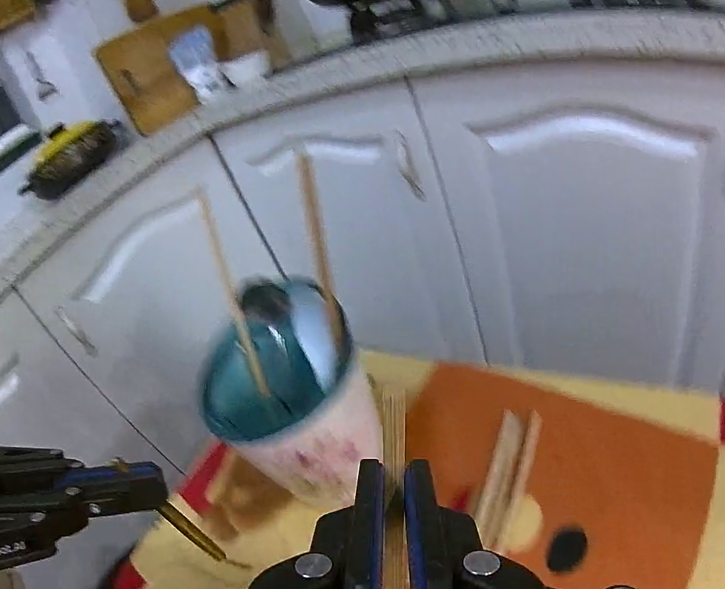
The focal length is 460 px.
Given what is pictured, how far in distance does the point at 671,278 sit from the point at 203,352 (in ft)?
2.731

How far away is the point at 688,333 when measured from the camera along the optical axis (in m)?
0.549

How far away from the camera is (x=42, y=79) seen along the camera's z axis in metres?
0.936

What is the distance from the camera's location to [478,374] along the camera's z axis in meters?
0.394

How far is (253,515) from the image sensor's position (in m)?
0.353

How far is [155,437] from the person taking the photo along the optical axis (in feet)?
2.582

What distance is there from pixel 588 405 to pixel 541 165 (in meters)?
0.339

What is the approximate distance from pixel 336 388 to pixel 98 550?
0.771m

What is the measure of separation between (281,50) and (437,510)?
3.999 feet

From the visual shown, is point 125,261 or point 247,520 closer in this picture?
point 247,520

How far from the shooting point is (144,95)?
942 mm

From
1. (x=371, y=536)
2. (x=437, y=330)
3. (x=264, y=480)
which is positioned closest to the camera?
(x=371, y=536)

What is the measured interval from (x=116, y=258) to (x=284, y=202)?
33.1 cm

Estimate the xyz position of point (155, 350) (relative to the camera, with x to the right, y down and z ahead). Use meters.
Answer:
(-0.385, 0.095, 0.784)

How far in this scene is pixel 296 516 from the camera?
1.114 ft

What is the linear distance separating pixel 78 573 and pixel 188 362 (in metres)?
0.490

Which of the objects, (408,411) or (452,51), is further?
(452,51)

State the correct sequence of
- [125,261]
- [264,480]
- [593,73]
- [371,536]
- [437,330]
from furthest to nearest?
[437,330] → [125,261] → [593,73] → [264,480] → [371,536]

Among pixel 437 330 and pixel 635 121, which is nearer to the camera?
pixel 635 121

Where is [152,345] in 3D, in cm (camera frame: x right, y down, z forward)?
(-38.8, 8.3, 77.9)

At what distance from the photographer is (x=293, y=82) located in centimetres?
62.7

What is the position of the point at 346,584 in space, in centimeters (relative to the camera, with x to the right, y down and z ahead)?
(-0.3, 5.2, 7.1)

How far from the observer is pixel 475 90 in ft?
1.711
